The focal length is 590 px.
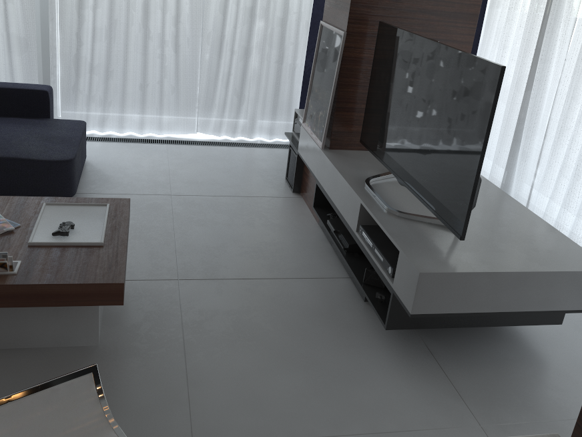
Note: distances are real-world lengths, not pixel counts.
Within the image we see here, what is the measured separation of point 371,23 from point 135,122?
2.44 metres

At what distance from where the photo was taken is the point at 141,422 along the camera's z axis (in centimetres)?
212

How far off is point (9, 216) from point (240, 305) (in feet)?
3.72

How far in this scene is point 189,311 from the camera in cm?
275

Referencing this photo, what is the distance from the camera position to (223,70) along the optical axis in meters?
4.89

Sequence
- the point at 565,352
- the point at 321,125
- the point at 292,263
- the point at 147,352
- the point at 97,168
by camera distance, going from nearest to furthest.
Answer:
the point at 147,352
the point at 565,352
the point at 292,263
the point at 321,125
the point at 97,168

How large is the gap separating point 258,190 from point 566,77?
213 centimetres

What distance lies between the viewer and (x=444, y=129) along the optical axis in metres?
2.51

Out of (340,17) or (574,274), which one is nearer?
(574,274)

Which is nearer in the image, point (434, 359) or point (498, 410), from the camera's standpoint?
point (498, 410)

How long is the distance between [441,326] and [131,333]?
4.42 feet

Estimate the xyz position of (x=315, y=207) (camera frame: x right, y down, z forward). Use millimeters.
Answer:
(150, -70, 3672)

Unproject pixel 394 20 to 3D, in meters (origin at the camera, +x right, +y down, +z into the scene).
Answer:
(0.59, -1.12, 3.28)

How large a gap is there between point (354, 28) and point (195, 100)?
2040mm

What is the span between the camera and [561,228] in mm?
3813

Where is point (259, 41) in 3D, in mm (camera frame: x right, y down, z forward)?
(-265, -1480, 4834)

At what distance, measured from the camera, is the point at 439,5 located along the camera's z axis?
330 centimetres

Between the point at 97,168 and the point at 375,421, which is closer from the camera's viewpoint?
the point at 375,421

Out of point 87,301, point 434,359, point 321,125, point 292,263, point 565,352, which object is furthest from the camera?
point 321,125

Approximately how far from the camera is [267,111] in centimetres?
511

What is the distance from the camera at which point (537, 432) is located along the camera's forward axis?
233 cm

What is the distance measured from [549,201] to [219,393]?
104 inches

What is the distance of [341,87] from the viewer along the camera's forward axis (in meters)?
3.39
